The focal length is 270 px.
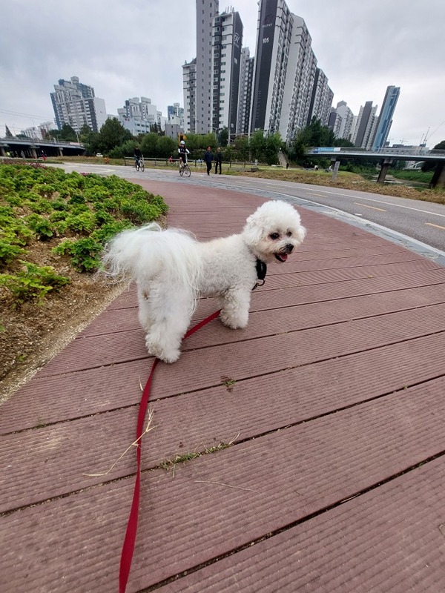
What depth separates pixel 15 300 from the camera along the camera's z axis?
85.0 inches

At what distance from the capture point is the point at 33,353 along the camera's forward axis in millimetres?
1850

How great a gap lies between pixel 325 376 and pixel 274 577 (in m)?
1.07

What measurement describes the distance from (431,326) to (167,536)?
2.44 meters

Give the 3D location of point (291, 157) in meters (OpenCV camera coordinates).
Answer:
(14.67, -29.75, 58.53)

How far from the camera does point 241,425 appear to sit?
1.45 m

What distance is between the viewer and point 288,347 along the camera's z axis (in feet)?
6.71

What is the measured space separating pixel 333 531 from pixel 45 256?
3284 mm

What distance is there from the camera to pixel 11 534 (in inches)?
39.8

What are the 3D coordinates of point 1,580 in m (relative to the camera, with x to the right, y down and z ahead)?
(-0.74, 0.95, 0.92)

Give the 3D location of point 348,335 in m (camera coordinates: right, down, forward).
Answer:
(1.01, 0.31, 2.19)

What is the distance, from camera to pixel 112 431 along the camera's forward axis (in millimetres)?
1401

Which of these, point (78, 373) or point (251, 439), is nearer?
point (251, 439)

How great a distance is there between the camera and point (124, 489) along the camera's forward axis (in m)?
1.16

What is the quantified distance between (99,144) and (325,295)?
6915cm

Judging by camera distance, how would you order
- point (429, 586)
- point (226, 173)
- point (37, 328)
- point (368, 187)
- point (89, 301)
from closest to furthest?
point (429, 586), point (37, 328), point (89, 301), point (368, 187), point (226, 173)

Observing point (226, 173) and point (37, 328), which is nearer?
point (37, 328)

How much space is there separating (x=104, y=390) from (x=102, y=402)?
9 cm

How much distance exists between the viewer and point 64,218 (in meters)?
3.83

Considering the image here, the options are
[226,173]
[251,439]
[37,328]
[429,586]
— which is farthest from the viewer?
[226,173]

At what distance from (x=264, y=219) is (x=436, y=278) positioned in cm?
248

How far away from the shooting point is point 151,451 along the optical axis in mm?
1311

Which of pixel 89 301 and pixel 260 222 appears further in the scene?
pixel 89 301
